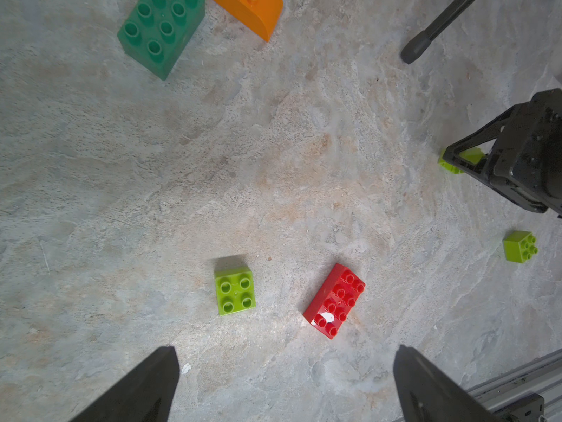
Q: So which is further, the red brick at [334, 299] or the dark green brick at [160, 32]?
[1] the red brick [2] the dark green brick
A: 1
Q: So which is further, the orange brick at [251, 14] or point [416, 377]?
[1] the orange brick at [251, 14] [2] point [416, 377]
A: 1
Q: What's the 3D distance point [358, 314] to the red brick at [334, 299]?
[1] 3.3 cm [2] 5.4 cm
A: 2
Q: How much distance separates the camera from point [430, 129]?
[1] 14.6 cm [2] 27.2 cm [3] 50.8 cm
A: 2
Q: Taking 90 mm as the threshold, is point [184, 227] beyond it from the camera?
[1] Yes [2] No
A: 1
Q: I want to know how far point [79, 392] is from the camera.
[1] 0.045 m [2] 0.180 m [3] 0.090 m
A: 2
